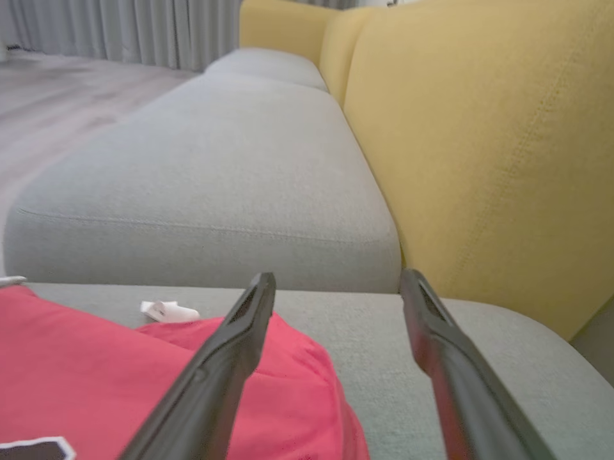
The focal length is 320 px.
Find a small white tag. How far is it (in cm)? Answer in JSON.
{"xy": [170, 310], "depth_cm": 23.7}
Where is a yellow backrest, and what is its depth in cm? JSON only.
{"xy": [531, 160], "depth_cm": 32.8}
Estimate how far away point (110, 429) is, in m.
0.151
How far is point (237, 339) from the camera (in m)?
0.079
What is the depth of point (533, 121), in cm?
31.7
